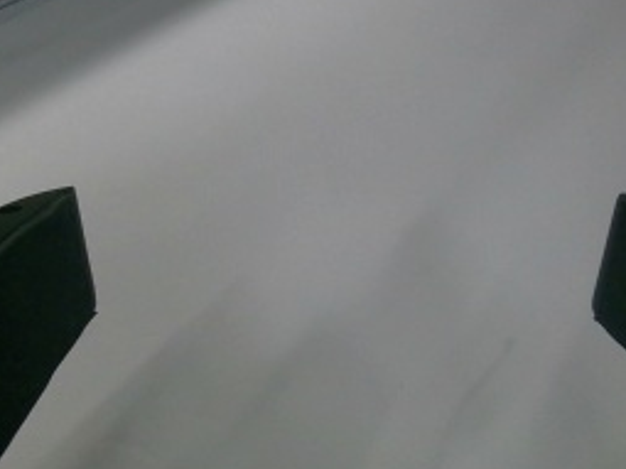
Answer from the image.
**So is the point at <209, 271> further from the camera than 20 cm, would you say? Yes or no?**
No

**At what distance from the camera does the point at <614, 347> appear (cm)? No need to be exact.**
14 cm or so.

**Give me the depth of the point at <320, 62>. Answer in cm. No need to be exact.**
I'd estimate 18 cm.

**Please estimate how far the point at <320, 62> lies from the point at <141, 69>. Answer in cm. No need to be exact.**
Approximately 6 cm.

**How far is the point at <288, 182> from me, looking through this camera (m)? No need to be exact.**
About 0.16 m from the camera.

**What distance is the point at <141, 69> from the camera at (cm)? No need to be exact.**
Its depth is about 17 cm.

